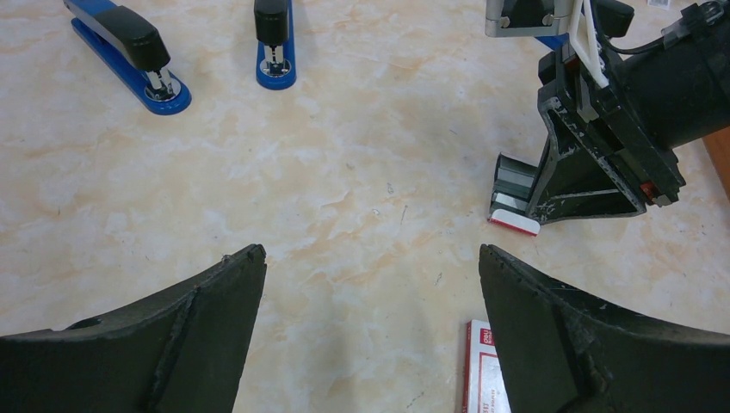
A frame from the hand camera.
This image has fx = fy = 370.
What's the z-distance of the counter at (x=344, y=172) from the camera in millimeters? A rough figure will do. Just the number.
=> 306
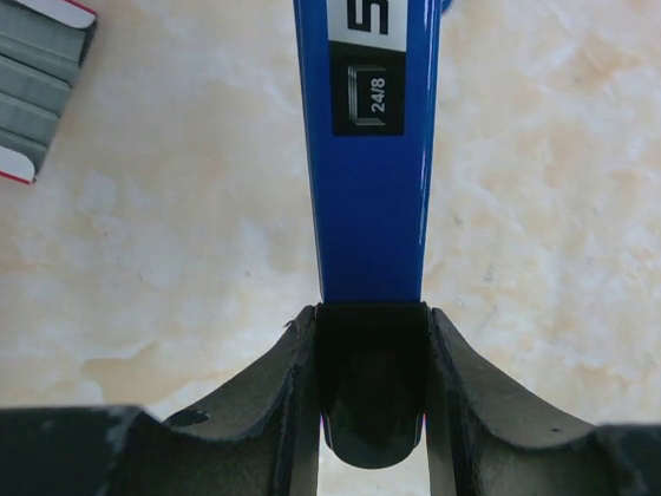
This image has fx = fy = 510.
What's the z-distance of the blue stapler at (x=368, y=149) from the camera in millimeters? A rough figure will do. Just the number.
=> 94
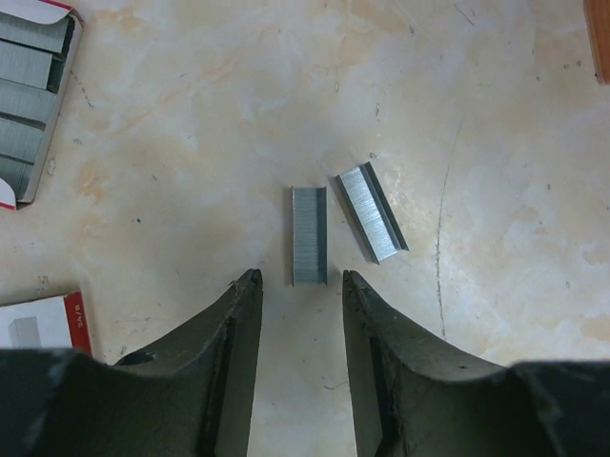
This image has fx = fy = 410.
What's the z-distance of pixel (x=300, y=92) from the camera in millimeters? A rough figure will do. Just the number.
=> 154
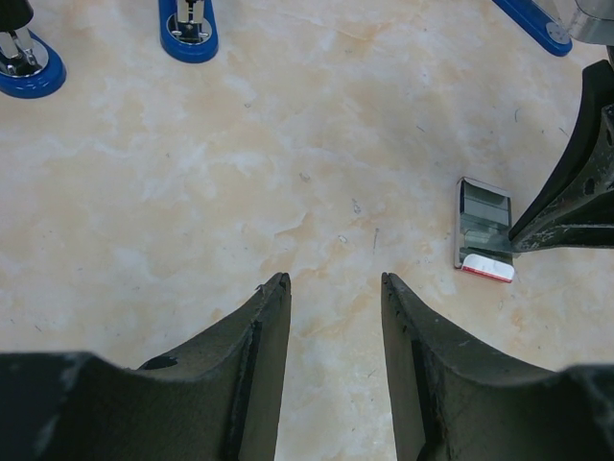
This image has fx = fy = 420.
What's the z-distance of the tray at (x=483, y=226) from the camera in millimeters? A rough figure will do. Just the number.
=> 276
